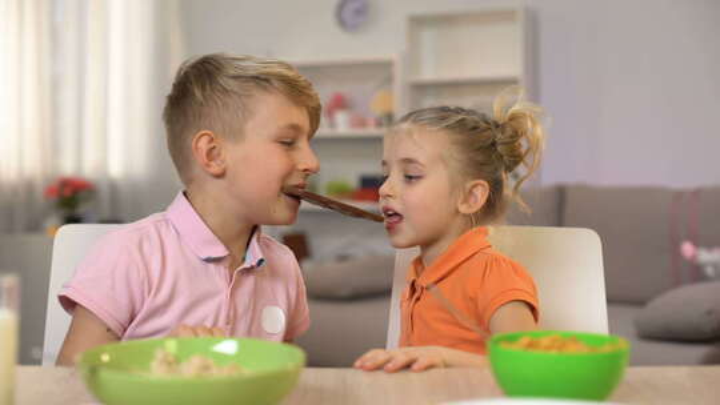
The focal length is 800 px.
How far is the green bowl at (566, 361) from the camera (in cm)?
68.6
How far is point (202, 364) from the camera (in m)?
0.71
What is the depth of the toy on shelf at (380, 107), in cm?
456.6
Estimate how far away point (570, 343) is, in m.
0.75
